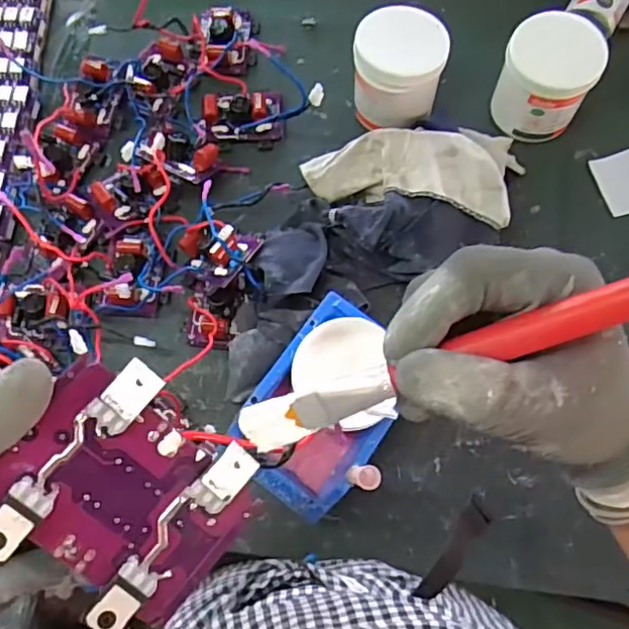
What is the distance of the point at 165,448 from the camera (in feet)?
0.79

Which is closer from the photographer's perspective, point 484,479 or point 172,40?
point 484,479

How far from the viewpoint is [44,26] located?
30.06 inches

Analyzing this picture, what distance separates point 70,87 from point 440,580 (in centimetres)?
65.9

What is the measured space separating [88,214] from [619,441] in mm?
591

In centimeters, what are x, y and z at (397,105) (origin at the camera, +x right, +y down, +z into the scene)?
(8.9, -22.5, 64.8)

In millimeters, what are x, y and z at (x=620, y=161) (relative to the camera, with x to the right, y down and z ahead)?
(340, -170, 671)

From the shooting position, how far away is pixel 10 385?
0.681 feet

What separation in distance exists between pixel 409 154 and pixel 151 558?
1.598 ft

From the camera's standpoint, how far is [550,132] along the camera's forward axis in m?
0.67

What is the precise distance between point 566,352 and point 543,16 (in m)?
0.53

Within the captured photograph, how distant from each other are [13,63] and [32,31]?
0.06 metres

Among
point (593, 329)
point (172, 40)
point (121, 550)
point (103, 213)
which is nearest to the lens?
point (593, 329)

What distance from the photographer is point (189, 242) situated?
0.65 meters

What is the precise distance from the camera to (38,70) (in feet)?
2.44

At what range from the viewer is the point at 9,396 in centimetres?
20.8

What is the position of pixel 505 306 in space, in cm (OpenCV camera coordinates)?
(6.8, -0.3, 21.5)

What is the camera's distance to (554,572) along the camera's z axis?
1.811 feet

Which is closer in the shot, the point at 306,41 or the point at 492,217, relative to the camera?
the point at 492,217

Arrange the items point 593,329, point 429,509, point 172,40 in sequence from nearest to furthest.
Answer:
point 593,329 < point 429,509 < point 172,40

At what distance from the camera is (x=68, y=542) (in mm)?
227

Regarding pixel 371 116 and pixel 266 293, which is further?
pixel 371 116

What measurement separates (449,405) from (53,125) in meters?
0.66
